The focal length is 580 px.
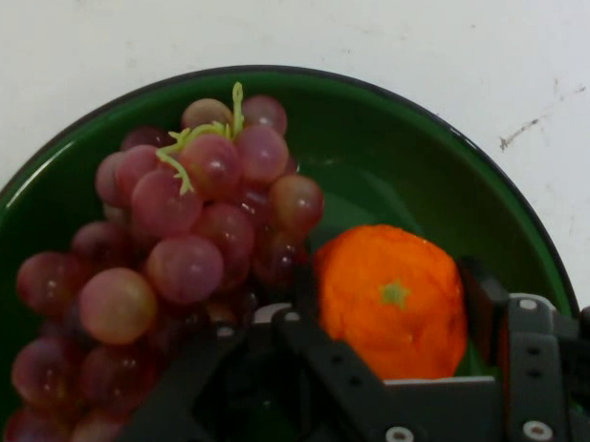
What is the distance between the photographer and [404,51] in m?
0.264

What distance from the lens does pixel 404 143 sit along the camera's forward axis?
227 mm

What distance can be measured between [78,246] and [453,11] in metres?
0.196

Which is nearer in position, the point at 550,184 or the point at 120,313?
the point at 120,313

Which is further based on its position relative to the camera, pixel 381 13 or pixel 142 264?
pixel 381 13

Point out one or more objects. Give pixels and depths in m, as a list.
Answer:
- orange (394,300): 0.172 m

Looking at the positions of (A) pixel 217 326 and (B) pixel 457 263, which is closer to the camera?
(A) pixel 217 326

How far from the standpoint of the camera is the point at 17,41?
0.259 meters

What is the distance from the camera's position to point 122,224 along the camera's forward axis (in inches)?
7.88

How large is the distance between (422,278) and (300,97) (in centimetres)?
9.0

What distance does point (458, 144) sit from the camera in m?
0.218

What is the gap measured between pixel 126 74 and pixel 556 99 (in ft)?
0.625

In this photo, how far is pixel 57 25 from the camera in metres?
0.262

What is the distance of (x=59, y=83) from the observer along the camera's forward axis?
254 mm

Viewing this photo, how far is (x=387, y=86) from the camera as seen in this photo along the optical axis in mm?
259

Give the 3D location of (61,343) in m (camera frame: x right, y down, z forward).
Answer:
(-0.067, 0.035, 0.168)

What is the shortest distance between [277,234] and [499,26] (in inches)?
6.05

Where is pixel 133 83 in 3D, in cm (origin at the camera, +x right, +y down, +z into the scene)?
(-7.1, -6.1, 25.5)
